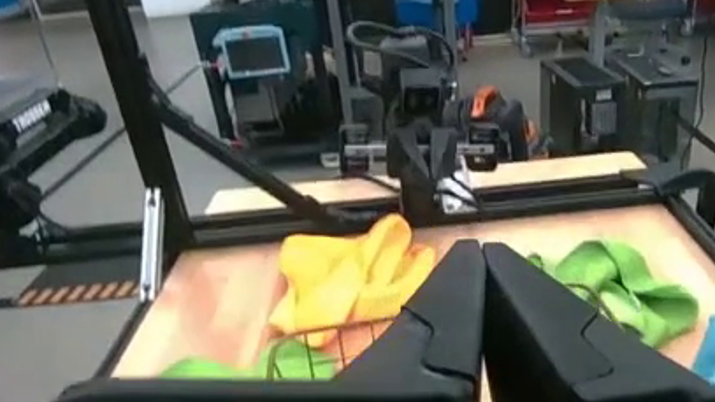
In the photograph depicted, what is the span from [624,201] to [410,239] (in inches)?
12.88

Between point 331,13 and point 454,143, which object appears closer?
point 454,143

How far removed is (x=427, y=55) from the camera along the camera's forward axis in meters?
0.640

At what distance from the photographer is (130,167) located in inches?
130.01

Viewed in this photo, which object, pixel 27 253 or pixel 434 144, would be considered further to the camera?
pixel 27 253

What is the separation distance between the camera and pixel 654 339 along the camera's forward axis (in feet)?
1.827

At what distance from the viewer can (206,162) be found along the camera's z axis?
3198mm

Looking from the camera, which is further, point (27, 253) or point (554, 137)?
point (554, 137)

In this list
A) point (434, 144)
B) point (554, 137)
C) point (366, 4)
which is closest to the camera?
point (434, 144)

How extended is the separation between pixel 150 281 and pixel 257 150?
2.234 meters

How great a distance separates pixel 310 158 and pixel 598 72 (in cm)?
145.4

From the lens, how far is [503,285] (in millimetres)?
85

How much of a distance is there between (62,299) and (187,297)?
173.9cm

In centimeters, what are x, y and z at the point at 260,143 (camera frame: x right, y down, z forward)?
(-48.4, -30.2, 300.7)

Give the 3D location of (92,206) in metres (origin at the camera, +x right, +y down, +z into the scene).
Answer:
(-1.271, 0.018, 2.957)

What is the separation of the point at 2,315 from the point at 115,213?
2.302 feet

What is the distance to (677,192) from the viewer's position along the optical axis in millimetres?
776

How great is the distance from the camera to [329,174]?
278.6 centimetres

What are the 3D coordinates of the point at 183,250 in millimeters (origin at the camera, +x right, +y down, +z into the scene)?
(-248, 70, 873)

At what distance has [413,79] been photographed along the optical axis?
613 mm

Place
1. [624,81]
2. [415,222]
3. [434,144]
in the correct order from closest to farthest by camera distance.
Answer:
1. [434,144]
2. [415,222]
3. [624,81]

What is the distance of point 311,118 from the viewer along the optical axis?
118.72 inches

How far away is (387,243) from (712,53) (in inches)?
159.93
